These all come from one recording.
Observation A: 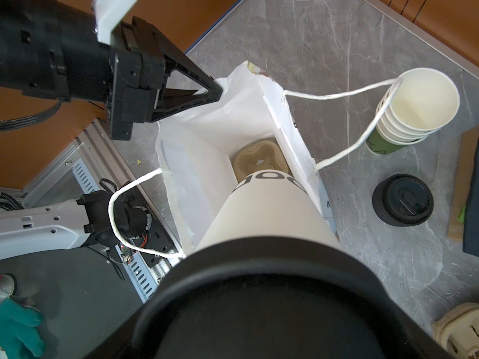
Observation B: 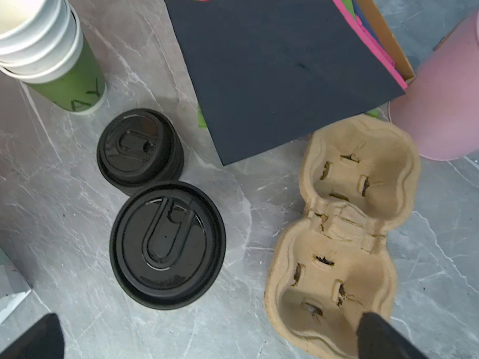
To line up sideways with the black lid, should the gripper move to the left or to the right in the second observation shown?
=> Left
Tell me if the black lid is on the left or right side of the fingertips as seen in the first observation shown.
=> Right
